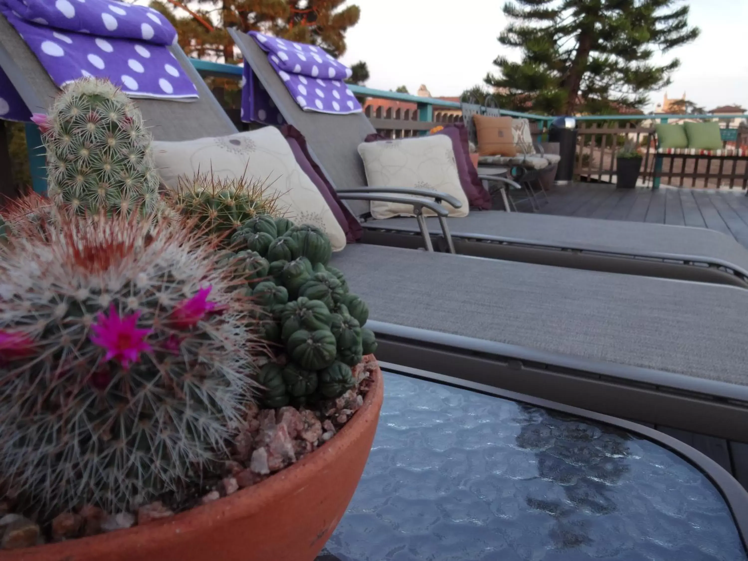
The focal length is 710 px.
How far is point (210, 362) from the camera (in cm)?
70.3
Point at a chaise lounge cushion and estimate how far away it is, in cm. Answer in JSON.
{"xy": [254, 167], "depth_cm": 149.7}
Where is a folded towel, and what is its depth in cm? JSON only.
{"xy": [304, 78], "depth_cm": 229.3}
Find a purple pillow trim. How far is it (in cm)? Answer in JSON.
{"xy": [322, 183], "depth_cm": 178.7}
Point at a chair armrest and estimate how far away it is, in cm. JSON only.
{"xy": [409, 191], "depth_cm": 198.3}
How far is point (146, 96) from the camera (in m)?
1.642
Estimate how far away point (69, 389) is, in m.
0.680
